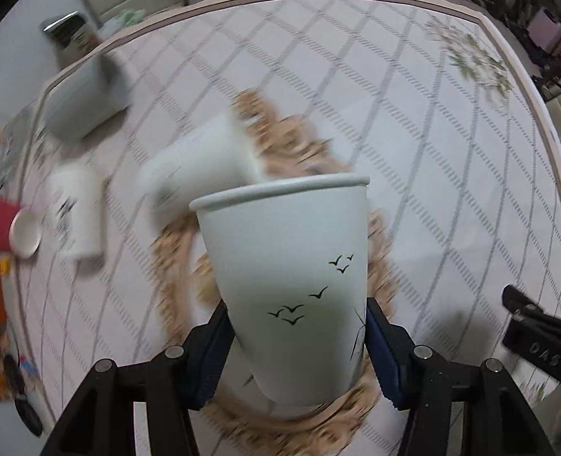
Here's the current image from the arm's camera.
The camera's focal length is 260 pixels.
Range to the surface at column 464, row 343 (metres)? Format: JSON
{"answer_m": 0.189}
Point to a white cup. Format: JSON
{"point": [78, 214]}
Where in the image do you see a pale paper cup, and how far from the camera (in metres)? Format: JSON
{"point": [291, 268], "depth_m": 0.076}
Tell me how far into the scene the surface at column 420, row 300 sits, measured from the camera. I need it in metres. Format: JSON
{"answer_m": 0.201}
